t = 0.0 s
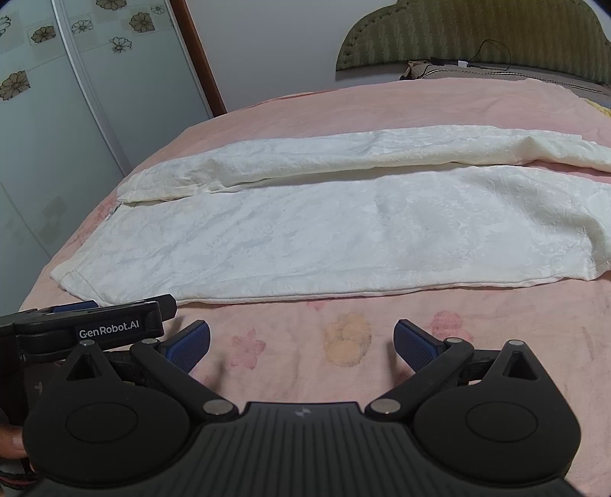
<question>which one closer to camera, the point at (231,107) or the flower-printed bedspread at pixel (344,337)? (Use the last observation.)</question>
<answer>flower-printed bedspread at pixel (344,337)</answer>
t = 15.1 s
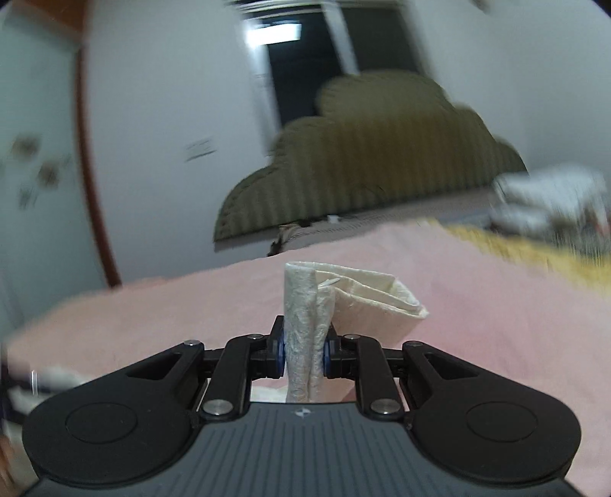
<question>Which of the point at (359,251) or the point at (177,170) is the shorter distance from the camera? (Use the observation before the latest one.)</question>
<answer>point at (359,251)</answer>
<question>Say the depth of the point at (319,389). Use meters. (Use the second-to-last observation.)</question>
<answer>0.156</answer>
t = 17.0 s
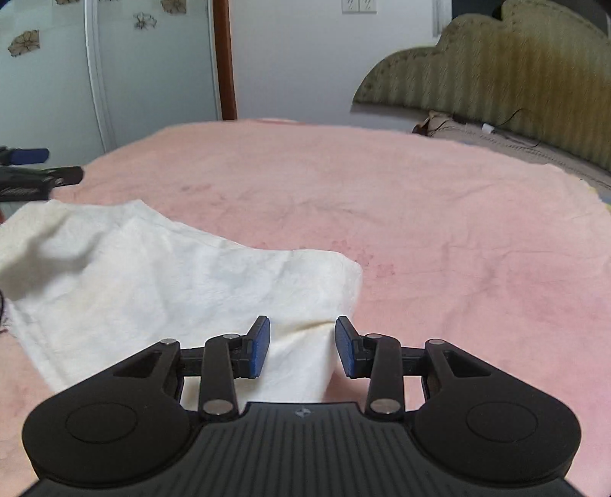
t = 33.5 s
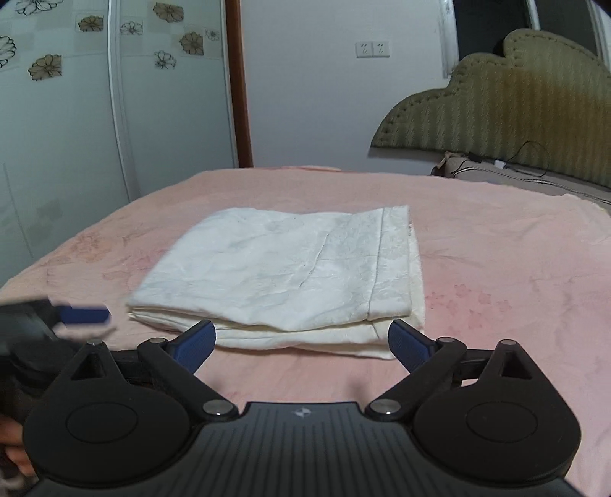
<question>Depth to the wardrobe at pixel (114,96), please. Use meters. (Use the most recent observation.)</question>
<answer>0.734</answer>
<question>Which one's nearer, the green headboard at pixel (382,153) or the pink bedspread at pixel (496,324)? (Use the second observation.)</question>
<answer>pink bedspread</answer>
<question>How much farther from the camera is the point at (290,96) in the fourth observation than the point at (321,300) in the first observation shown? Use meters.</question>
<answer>1.186</answer>
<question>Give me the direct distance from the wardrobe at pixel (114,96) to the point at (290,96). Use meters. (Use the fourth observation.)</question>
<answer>0.943</answer>
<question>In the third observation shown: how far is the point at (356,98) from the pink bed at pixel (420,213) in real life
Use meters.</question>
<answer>1.219</answer>
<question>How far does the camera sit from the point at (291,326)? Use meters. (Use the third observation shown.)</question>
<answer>0.147</answer>
